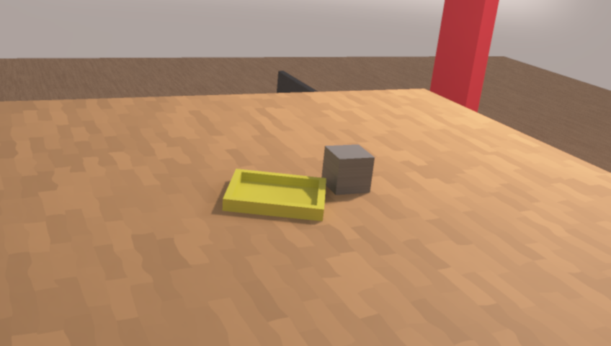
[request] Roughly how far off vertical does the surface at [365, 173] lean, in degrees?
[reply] 0
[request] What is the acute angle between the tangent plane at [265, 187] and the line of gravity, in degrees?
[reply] 90
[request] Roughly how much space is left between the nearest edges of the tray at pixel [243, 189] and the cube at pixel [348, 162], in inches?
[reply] 0.2
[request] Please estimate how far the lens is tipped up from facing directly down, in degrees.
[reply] 68
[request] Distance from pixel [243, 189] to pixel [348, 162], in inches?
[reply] 4.9
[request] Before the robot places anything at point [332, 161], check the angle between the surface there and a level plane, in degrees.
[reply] 90
